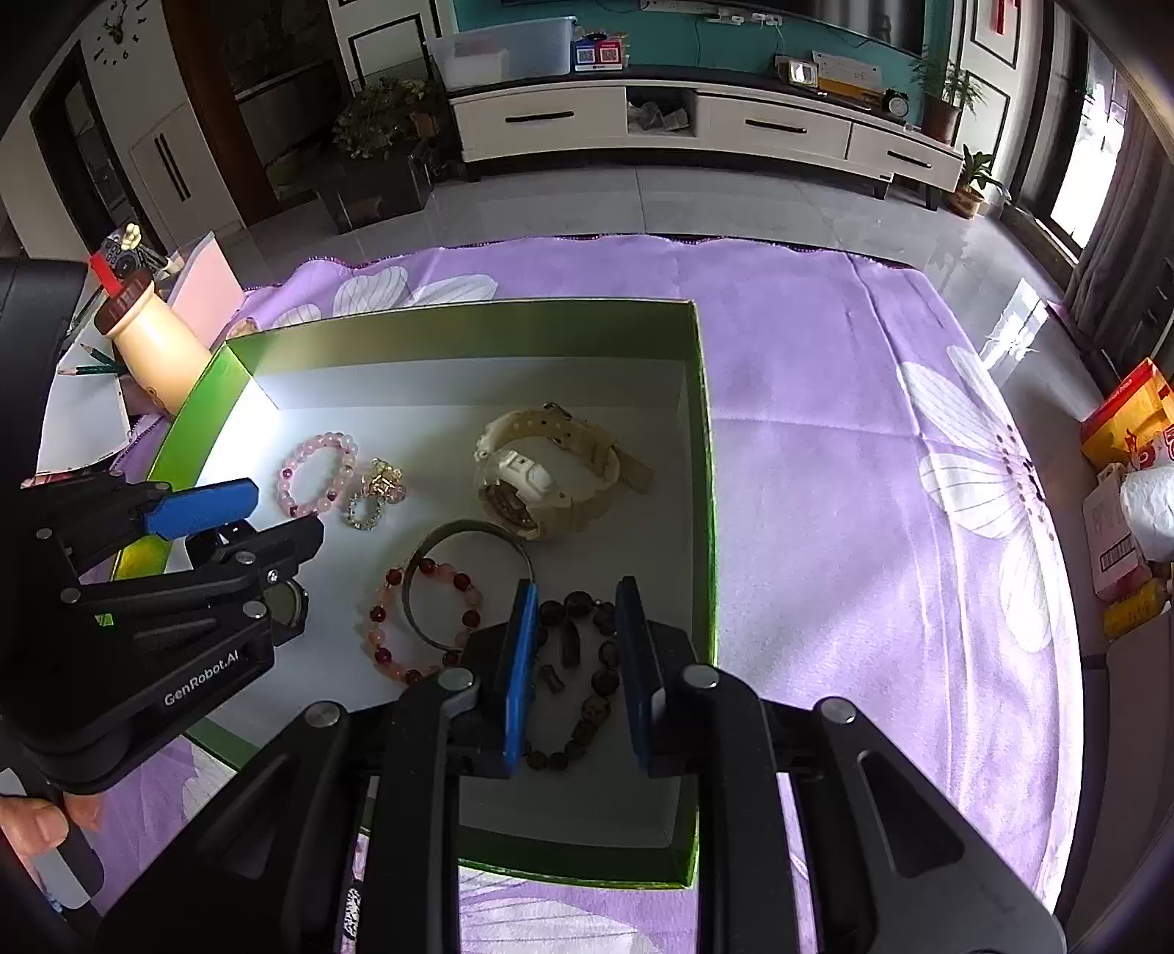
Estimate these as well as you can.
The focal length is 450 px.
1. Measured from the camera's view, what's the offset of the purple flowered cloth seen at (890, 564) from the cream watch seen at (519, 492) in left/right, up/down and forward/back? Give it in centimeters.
right by 17.7, down by 3.7 and forward by 0.6
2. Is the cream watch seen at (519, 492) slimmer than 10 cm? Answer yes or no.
Yes
